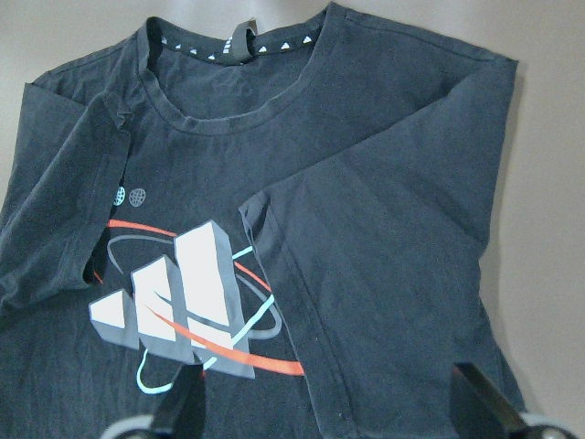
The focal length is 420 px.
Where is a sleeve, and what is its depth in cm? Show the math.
Pixel: (368, 240)
Opposite edges: (250, 241), (483, 250)
Size in pixels = √((483 − 250)² + (250 − 241)²) = 233 px
Real size ≈ 16.7 cm
Depth = focal length × real size ÷ size in pixels = 420 × 16.7 ÷ 233 = 30.1 cm
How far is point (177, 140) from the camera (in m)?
0.382
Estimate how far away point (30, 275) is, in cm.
39.4
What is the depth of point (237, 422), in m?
0.304
